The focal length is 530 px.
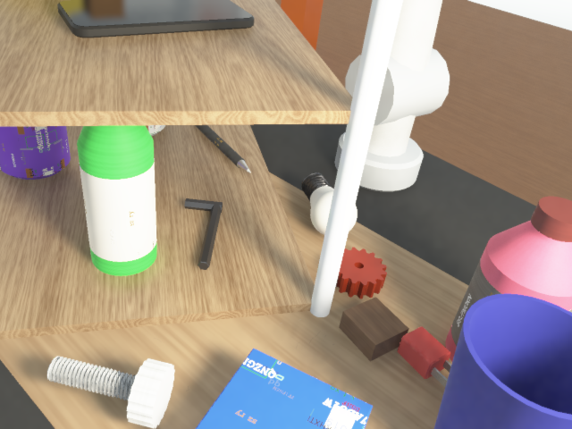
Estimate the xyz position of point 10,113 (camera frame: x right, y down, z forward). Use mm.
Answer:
(-144, -53, 273)

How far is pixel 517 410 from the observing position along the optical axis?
0.809 feet

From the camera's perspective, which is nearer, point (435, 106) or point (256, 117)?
point (256, 117)

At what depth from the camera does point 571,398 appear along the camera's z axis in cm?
29.6

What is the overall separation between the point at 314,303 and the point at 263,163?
0.711ft

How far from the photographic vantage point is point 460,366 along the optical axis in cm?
27.5

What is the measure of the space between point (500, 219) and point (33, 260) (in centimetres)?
45.1

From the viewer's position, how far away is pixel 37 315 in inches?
14.71

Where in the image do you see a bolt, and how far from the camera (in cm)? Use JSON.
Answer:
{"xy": [138, 390], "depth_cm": 30.6}

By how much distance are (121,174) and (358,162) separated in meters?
0.16

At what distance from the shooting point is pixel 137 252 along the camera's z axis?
1.341ft

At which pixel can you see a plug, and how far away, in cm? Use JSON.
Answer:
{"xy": [424, 354], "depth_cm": 37.6}

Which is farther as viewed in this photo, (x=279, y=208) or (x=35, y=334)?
(x=279, y=208)

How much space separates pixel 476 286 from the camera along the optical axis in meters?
0.36

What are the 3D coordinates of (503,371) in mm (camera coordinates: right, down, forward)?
(131, 95, 325)

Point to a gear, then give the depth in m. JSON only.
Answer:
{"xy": [360, 273], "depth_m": 0.442}

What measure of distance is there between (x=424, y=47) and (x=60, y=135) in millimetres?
358

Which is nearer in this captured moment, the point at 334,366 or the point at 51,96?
the point at 51,96

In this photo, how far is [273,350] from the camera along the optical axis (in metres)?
0.39

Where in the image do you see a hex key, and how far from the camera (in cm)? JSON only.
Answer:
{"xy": [210, 227], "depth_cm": 46.6}

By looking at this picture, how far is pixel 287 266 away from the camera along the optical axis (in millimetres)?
449
